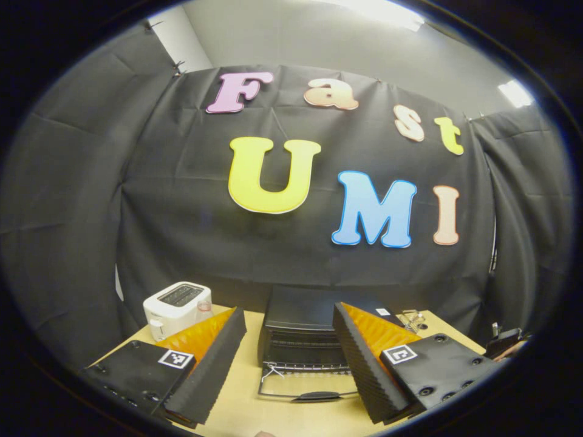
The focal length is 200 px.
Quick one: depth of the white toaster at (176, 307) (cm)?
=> approx. 39.3 cm
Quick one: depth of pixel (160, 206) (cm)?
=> approx. 68.8 cm
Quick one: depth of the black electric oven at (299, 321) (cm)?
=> approx. 38.0 cm
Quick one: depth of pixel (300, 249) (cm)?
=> approx. 71.2 cm
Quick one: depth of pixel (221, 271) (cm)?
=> approx. 71.5 cm
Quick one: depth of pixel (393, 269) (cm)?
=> approx. 71.1 cm
